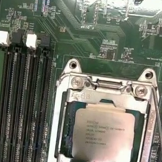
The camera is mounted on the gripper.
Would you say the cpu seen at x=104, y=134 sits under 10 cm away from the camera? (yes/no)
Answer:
No
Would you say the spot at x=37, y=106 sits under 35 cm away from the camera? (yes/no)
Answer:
Yes
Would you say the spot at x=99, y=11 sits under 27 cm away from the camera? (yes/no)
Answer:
Yes
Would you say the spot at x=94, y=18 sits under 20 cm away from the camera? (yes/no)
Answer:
Yes
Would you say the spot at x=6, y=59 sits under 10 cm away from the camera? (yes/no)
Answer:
No
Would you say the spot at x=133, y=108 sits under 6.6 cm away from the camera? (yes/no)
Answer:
No
